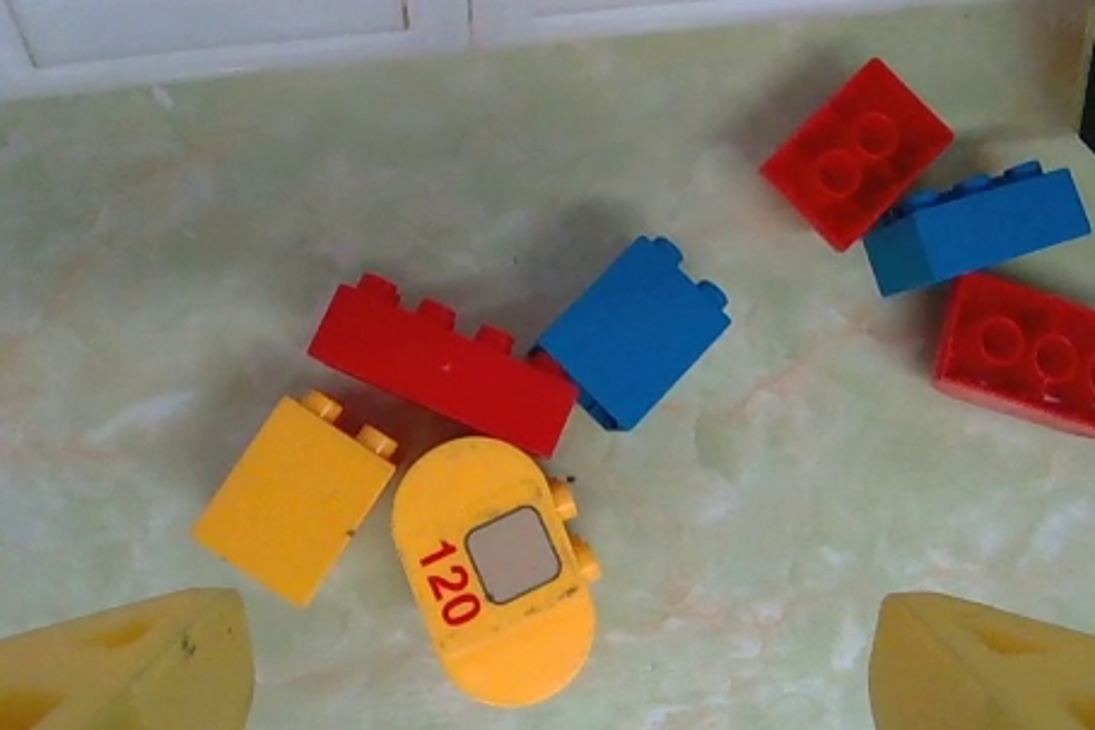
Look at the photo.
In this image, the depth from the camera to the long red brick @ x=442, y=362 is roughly 0.228 m.
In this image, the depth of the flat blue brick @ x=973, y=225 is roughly 0.249 m.
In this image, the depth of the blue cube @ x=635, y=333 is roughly 0.234 m.
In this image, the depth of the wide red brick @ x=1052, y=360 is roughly 0.258 m.
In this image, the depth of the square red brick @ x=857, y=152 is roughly 0.261 m.
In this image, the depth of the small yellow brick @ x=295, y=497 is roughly 0.220 m.
